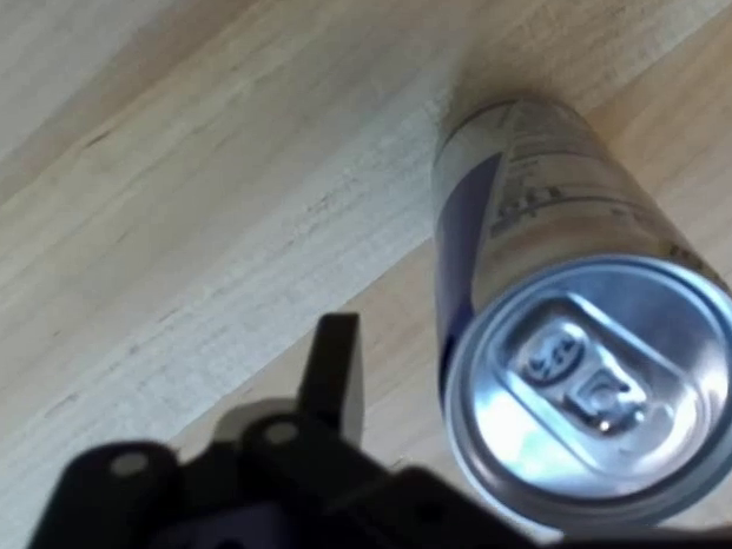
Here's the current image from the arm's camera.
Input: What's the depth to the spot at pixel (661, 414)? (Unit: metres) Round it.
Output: 0.14
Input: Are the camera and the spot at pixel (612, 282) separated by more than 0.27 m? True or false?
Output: False
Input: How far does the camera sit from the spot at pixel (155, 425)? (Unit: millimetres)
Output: 301
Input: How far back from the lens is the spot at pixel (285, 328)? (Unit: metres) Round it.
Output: 0.28
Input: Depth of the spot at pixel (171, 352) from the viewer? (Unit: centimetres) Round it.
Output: 29
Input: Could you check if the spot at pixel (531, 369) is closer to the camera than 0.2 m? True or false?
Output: True
